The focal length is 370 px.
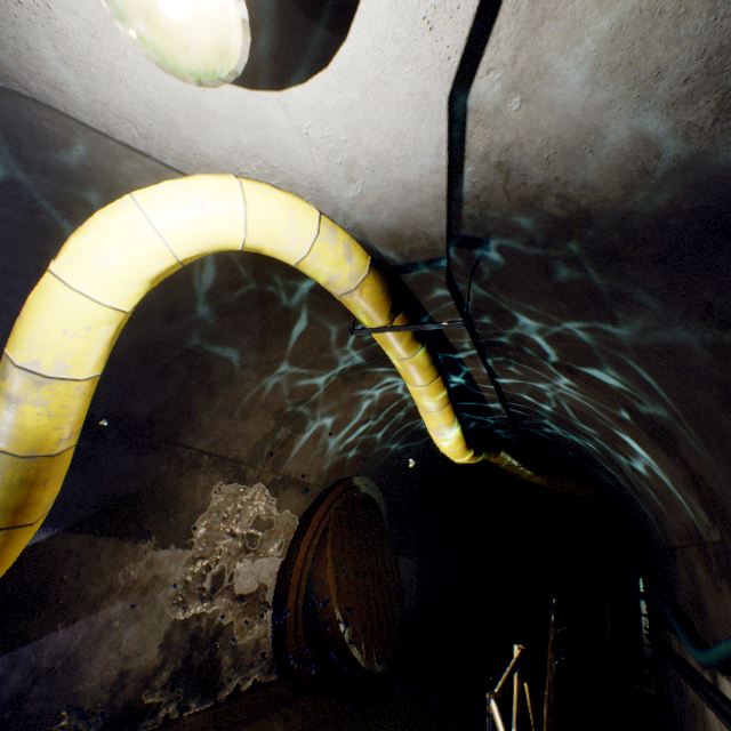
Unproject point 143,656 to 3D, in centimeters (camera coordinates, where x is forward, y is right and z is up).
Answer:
(343, -208, -273)

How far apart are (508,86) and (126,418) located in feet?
12.4

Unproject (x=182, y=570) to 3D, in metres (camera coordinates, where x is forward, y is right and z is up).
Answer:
(3.77, -1.89, -2.12)

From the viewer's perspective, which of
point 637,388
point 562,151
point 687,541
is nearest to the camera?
point 562,151

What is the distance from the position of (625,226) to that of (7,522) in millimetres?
3691

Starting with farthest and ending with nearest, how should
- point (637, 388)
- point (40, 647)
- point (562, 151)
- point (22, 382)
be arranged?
point (40, 647) → point (637, 388) → point (22, 382) → point (562, 151)

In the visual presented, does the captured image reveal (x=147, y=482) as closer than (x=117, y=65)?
No

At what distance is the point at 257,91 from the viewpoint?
183 cm

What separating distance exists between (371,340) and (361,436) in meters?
2.25

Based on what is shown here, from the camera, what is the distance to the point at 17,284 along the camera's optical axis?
289 cm

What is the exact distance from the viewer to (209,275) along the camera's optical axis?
3170 mm

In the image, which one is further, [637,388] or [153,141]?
[637,388]

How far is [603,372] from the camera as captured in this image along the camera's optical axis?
115 inches

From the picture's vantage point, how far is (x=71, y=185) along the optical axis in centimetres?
260

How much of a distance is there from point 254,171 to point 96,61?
0.86m

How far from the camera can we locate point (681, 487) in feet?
9.69

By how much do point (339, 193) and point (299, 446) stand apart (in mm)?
3577

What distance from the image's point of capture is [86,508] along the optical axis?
3.18 meters

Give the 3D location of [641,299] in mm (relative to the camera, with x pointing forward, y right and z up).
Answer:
(2029, 1531, 365)

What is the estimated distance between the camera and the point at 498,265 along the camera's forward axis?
2662 mm

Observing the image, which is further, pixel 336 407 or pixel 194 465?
pixel 336 407

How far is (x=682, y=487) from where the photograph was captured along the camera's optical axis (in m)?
2.93

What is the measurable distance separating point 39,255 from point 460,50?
3.25 m
